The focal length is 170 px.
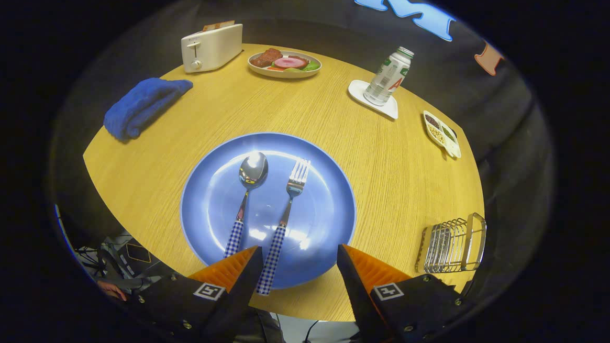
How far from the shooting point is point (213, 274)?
0.08 meters

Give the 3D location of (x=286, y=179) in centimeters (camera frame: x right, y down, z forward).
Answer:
(-2.2, 1.1, 20.9)

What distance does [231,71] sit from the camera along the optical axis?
348 millimetres

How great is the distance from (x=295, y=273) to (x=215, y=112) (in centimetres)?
30.3

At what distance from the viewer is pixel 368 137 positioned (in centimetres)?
29.2

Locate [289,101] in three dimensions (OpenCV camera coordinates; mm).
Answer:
(-29, -155, 305)

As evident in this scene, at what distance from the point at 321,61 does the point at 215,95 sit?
1.299 ft

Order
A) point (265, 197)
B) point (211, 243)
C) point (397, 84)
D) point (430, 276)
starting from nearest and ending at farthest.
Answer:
point (430, 276), point (211, 243), point (265, 197), point (397, 84)

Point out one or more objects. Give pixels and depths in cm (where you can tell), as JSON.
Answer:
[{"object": "white coaster", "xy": [358, 90], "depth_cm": 38.0}, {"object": "big blue plate", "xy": [325, 206], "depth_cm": 19.9}, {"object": "wire cutlery holder", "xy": [452, 245]}, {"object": "spoon", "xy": [252, 171], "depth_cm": 19.3}, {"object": "folded blue towel", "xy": [140, 106]}, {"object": "can-shaped bottle", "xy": [388, 75], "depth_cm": 28.0}]

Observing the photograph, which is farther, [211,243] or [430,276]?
[211,243]

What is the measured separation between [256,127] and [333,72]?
355 mm

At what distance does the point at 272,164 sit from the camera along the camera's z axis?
0.21 meters

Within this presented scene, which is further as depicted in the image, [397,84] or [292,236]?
[397,84]

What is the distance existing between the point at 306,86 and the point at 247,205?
31.9 centimetres

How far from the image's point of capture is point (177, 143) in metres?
0.21

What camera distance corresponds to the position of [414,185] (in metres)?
0.26

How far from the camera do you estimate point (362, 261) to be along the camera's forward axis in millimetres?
107

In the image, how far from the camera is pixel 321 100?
1.070 ft
